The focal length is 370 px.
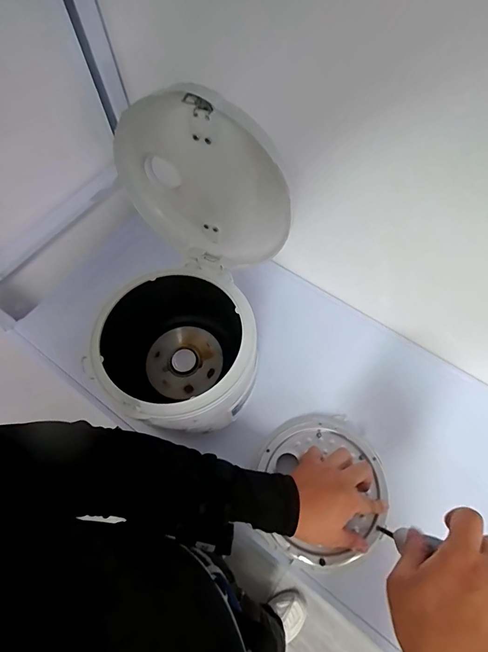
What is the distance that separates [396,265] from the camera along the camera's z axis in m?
0.62

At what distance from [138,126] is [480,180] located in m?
0.49

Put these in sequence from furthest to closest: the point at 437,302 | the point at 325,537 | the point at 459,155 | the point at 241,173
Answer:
the point at 437,302
the point at 459,155
the point at 325,537
the point at 241,173

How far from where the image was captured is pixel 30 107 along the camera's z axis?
0.65 meters

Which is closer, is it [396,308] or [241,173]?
[241,173]

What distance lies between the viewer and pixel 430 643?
247mm

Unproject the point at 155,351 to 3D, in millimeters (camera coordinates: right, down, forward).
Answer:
(-135, 39, 560)

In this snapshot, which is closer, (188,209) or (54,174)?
(188,209)

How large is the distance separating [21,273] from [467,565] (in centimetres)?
79.1

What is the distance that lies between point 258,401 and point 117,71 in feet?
1.92

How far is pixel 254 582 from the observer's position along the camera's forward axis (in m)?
1.31

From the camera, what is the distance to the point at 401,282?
630 mm

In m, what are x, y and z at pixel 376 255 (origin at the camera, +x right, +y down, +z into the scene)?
(0.221, -0.117, 0.616)

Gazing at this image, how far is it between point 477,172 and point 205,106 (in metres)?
0.43

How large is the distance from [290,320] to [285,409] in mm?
176

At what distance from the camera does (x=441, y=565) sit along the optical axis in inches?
10.83

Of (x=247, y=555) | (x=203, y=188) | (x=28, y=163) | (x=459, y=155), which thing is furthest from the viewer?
(x=247, y=555)

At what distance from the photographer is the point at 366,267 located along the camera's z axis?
0.62 meters

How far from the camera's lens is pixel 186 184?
42.2 centimetres

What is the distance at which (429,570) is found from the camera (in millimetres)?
275

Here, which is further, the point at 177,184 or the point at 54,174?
the point at 54,174

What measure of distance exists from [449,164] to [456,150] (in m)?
0.02

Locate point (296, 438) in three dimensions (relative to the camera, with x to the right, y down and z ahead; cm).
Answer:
(8.0, 16.9, 55.5)
